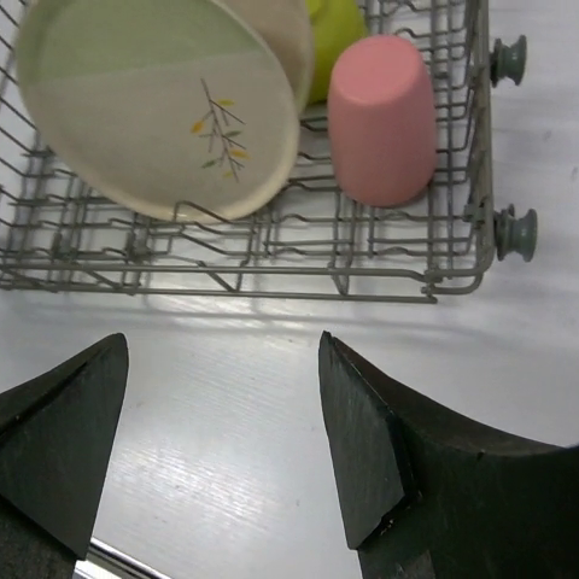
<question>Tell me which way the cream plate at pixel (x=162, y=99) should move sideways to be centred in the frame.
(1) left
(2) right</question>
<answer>(2)</answer>
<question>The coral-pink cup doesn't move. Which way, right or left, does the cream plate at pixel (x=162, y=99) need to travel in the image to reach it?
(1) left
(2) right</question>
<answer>(2)</answer>
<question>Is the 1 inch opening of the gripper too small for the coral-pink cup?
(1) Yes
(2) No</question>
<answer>(1)</answer>
